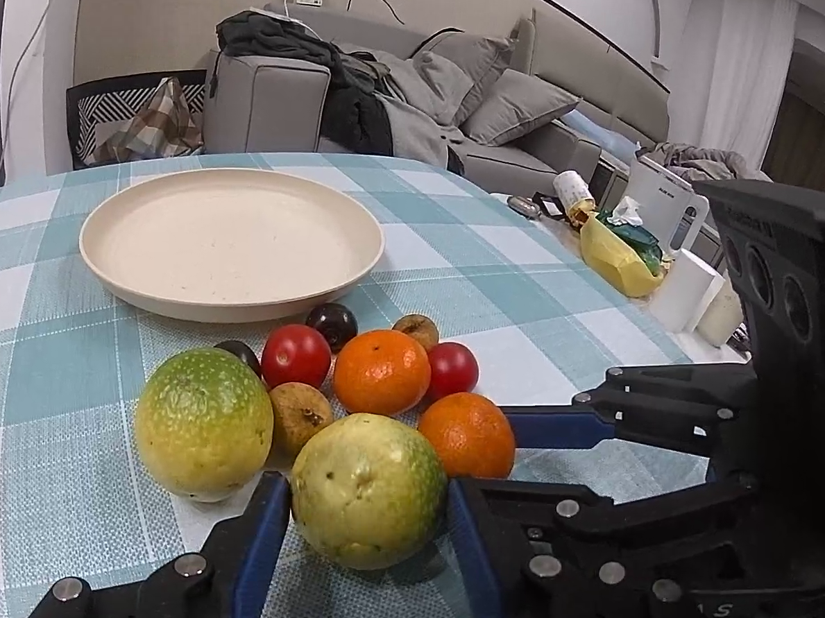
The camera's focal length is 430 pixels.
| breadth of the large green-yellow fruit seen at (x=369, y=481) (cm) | 4 |
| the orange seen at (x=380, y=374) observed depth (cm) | 17 |
